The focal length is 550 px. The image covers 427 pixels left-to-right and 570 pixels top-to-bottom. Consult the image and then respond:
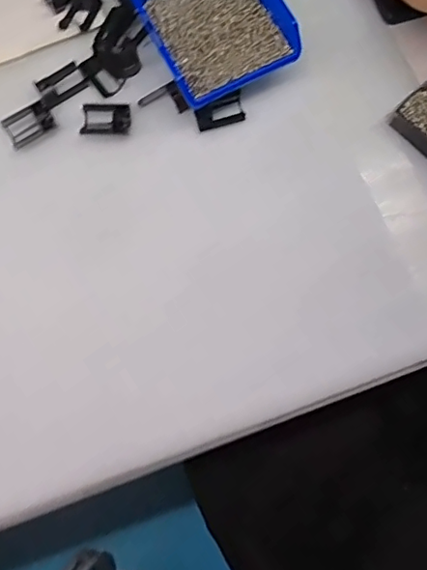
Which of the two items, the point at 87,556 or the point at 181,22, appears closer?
the point at 181,22

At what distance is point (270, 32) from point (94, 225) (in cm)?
22.6

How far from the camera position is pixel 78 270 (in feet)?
1.548

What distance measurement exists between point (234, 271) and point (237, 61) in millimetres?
180

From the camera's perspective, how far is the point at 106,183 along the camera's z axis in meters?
0.471

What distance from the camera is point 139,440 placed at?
0.462 m

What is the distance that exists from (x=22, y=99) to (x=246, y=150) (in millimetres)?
210

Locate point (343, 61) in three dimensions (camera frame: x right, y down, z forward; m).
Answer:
(0.123, -0.211, 0.492)

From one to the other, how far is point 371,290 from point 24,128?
0.328m

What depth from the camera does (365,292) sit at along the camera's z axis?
0.459 metres

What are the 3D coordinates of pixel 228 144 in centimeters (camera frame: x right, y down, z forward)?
(1.3, -12.4, 46.9)

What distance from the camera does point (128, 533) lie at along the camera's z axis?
1186mm

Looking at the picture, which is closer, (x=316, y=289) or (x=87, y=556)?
(x=316, y=289)

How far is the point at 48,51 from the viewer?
1.587 feet

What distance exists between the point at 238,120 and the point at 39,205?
0.190 meters

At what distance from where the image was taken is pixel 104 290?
1.555 feet

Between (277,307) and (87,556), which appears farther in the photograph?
(87,556)

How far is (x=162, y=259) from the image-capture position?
0.478 m

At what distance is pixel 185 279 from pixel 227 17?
0.762 feet

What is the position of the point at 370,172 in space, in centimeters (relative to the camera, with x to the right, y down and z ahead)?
(13.6, -9.9, 47.4)

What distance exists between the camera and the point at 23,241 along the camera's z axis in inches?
18.61
